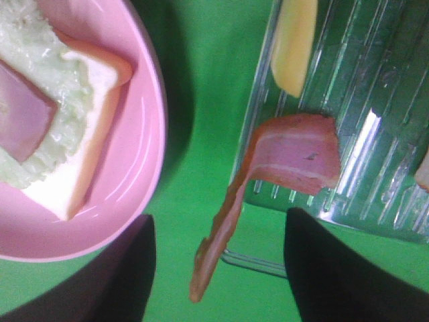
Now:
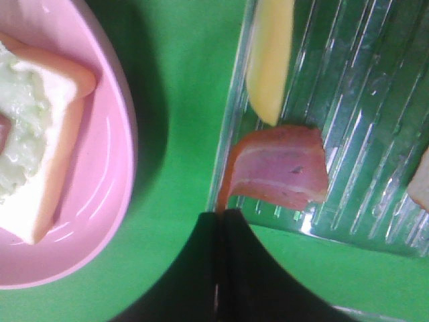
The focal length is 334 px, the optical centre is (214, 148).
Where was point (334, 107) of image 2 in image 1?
[348, 98]
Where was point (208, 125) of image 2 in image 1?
[231, 114]
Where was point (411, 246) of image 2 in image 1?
[417, 233]
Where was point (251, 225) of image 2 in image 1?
[267, 209]
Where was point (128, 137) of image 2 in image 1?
[162, 120]
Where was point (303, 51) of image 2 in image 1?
[321, 46]
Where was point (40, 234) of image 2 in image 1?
[73, 211]
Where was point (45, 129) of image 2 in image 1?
[87, 112]
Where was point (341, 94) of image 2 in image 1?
[354, 86]
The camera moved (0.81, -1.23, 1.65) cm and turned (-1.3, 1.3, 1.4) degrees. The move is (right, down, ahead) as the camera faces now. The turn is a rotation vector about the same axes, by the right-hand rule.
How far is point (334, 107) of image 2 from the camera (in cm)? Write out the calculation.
Same point in image 1: (348, 98)
Lens distortion: small
Corrected for the turn = (348, 98) rotated by (1.3, -1.3, -1.4) degrees = (338, 88)
Shift in y = 88 − 107 = -19 px
Pixels from centre = 88 − 148 = -60 px
Depth = (focal length × move down − pixels from centre × move ahead) ÷ shift = (334 × (-1.23) − (-60) × 1.65) ÷ (-19) = (-410.82 − (-99)) ÷ (-19) = -311.82 ÷ (-19) = 16.4 cm
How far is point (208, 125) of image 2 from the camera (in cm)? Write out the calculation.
Same point in image 1: (231, 114)
Lens distortion: small
Corrected for the turn = (231, 114) rotated by (1.3, -1.3, -1.4) degrees = (223, 106)
Shift in y = 106 − 125 = -19 px
Pixels from centre = 106 − 148 = -42 px
Depth = (focal length × move down − pixels from centre × move ahead) ÷ shift = (334 × (-1.23) − (-42) × 1.65) ÷ (-19) = (-410.82 − (-69.3)) ÷ (-19) = -341.52 ÷ (-19) = 18.0 cm
